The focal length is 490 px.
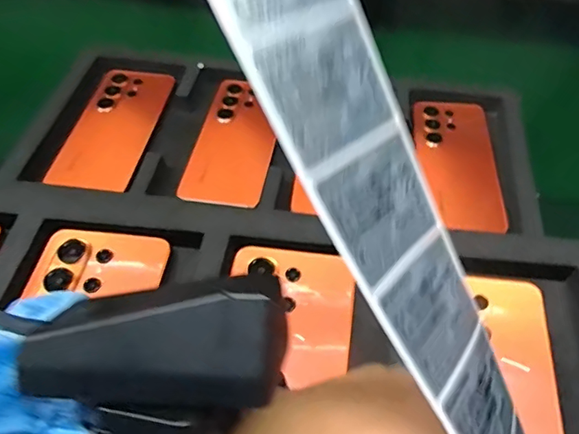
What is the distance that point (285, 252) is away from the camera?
317 millimetres

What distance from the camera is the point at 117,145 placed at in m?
0.507

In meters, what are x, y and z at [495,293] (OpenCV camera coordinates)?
(0.127, 0.047, 0.292)

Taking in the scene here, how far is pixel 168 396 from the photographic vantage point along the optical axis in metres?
0.134

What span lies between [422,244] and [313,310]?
160 millimetres

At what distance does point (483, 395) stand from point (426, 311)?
0.035 m

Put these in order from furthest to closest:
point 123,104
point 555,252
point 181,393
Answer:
point 123,104
point 555,252
point 181,393

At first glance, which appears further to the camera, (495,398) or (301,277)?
(301,277)

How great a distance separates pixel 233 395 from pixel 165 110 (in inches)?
17.60

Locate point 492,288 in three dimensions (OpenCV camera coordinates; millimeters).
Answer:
(126, 44, 294)

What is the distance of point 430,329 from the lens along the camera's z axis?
14.5 cm

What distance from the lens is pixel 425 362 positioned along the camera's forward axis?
0.458 feet

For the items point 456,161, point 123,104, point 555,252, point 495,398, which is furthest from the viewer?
point 123,104

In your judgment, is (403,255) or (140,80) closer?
(403,255)

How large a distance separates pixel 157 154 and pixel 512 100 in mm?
370

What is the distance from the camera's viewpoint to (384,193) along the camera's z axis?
146mm

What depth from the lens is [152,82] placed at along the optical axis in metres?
0.559

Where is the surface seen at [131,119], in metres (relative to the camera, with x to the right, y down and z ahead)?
(-0.161, -0.101, 0.527)

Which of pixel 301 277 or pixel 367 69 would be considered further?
pixel 301 277

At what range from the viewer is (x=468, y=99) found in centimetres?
52.7

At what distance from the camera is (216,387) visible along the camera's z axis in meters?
0.133

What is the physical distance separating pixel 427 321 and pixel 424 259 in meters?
0.019
